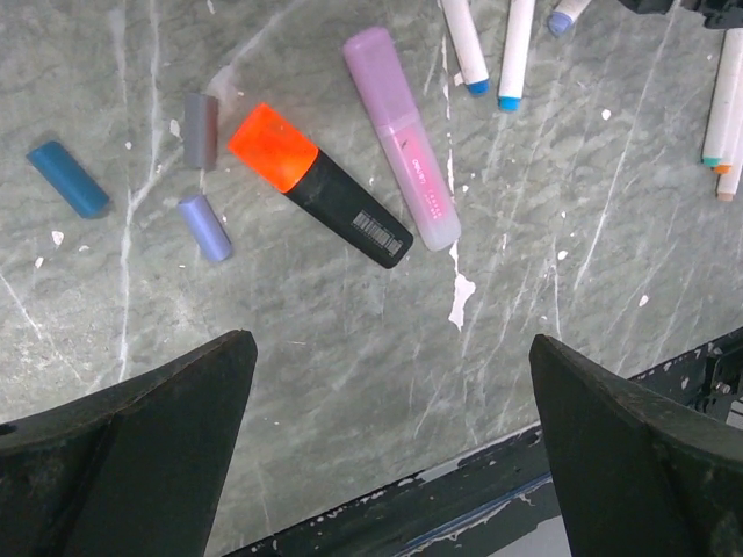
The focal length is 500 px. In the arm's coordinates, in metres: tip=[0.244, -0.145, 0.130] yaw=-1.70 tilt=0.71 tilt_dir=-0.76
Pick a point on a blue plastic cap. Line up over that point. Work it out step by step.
Blue plastic cap: pixel (558, 22)
Where the gripper would land: (289, 241)
Error right in the picture ≈ 0.154 m
Error up in the picture ≈ 0.111 m
Picture right, in the arm's axes = (cos(yaw), sin(yaw)) = (cos(-1.70), sin(-1.70)) = (-0.129, -0.992)
Picture up, in the arm's axes = (-sin(yaw), cos(yaw)) = (0.992, -0.129)
Move = error right × picture right + error up × picture up = 0.154 × (-0.129, -0.992) + 0.111 × (0.992, -0.129) = (0.090, -0.167) m
New position = tip + move = (0.244, -0.145) + (0.090, -0.167) = (0.334, -0.312) m
Distance to move = √(0.090² + (-0.167)²) = 0.190 m
Lined up to begin with (within 0.02 m)? 0.190 ≥ 0.02, so no
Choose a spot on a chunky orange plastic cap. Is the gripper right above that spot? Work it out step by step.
Chunky orange plastic cap: pixel (274, 150)
Where the gripper would land: (289, 241)
Error right in the picture ≈ -0.008 m
Error up in the picture ≈ 0.047 m
Picture right, in the arm's axes = (cos(yaw), sin(yaw)) = (cos(-1.70), sin(-1.70)) = (-0.129, -0.992)
Picture up, in the arm's axes = (-sin(yaw), cos(yaw)) = (0.992, -0.129)
Move = error right × picture right + error up × picture up = -0.008 × (-0.129, -0.992) + 0.047 × (0.992, -0.129) = (0.048, 0.002) m
New position = tip + move = (0.244, -0.145) + (0.048, 0.002) = (0.292, -0.143) m
Distance to move = √(0.048² + 0.002²) = 0.048 m
Lined up (within 0.02 m)? 0.048 ≥ 0.02, so no
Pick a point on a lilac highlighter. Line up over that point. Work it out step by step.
Lilac highlighter: pixel (370, 51)
Where the gripper would land: (289, 241)
Error right in the picture ≈ 0.037 m
Error up in the picture ≈ 0.089 m
Picture right, in the arm's axes = (cos(yaw), sin(yaw)) = (cos(-1.70), sin(-1.70)) = (-0.129, -0.992)
Picture up, in the arm's axes = (-sin(yaw), cos(yaw)) = (0.992, -0.129)
Move = error right × picture right + error up × picture up = 0.037 × (-0.129, -0.992) + 0.089 × (0.992, -0.129) = (0.084, -0.048) m
New position = tip + move = (0.244, -0.145) + (0.084, -0.048) = (0.328, -0.193) m
Distance to move = √(0.084² + (-0.048)²) = 0.097 m
Lined up to begin with (within 0.02 m)? 0.097 ≥ 0.02, so no
